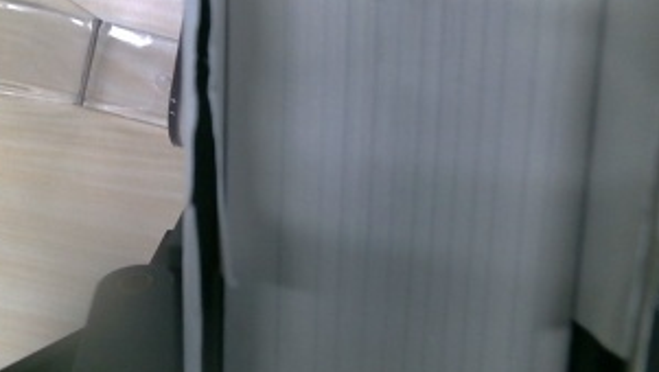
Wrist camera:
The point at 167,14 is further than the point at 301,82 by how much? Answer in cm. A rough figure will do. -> 17 centimeters
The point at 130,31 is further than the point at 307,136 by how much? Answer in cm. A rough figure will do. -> 17 centimeters
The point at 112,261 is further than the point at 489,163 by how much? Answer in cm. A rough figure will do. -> 19 centimeters
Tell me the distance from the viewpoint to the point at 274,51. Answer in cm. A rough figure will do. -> 6 centimeters
